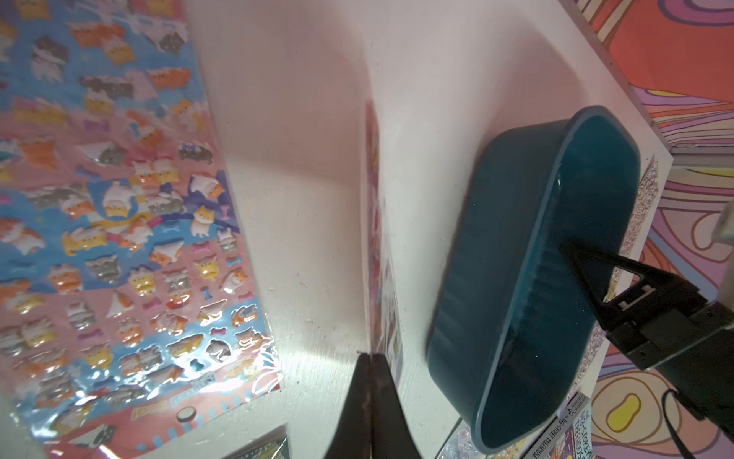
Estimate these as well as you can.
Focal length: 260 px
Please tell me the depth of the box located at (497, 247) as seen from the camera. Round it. It's 18 cm away.
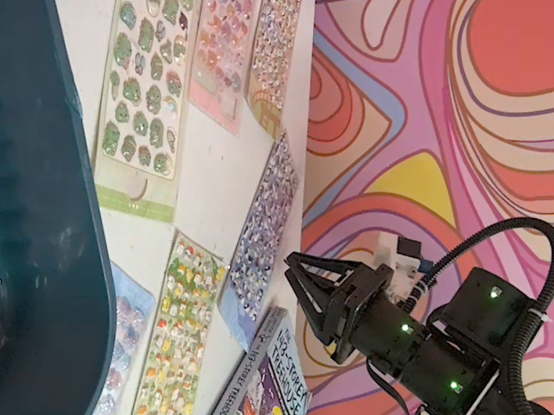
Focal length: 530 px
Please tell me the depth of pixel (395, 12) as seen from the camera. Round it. It's 72 cm away.
